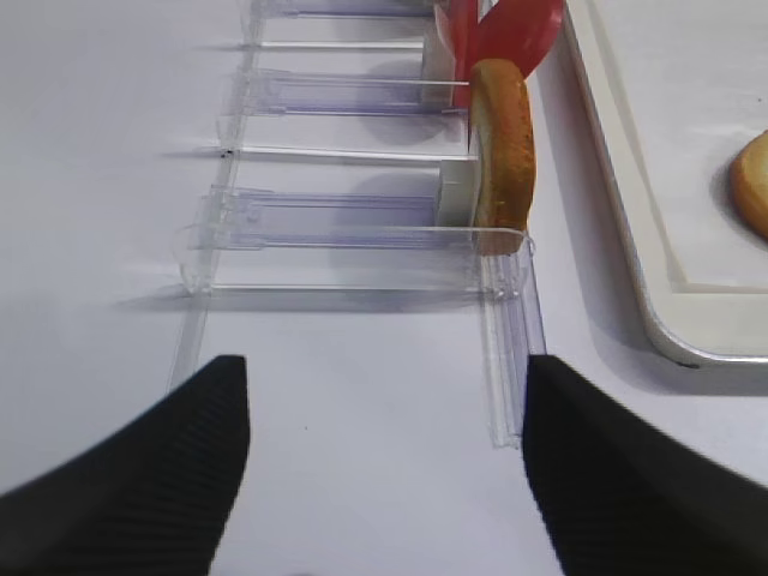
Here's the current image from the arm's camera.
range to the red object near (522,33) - 35.7 cm.
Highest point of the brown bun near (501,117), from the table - 9.8 cm.
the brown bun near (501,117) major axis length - 8.1 cm.
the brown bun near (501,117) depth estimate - 26.5 cm.
